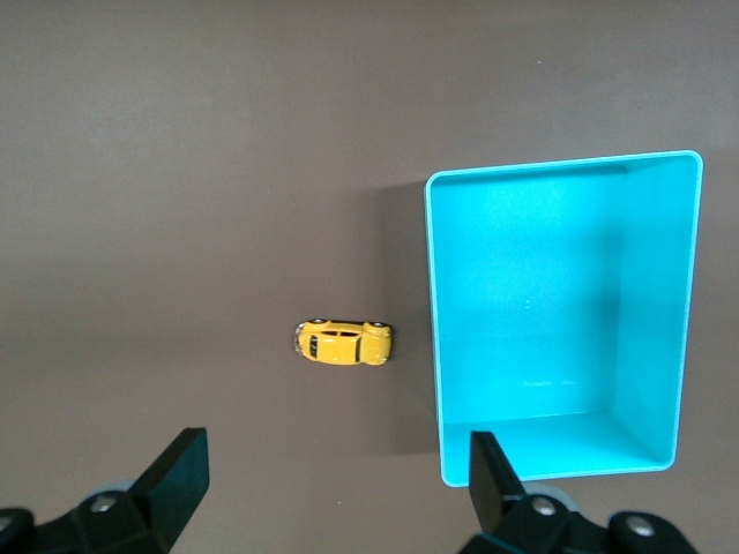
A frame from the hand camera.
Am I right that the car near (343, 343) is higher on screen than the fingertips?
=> yes
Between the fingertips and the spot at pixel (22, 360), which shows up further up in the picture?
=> the spot at pixel (22, 360)
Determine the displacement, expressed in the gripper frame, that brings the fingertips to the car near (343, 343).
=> 1.8 centimetres to the left, then 5.0 centimetres down, then 32.7 centimetres forward
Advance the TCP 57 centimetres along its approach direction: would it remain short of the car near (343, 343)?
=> no
